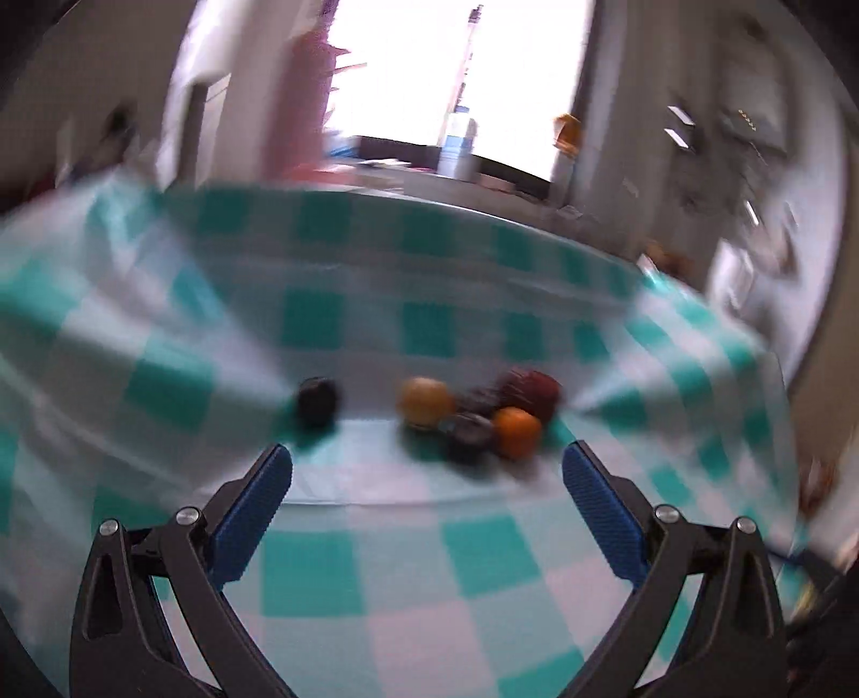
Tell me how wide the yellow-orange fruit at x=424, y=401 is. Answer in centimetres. 4.8 centimetres
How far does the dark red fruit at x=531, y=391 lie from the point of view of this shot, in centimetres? 28.5 centimetres
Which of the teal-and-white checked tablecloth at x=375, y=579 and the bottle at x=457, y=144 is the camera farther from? the bottle
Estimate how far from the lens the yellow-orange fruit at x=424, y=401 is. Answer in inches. 10.1 inches
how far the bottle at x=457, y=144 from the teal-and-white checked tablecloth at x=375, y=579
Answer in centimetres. 105.9 centimetres
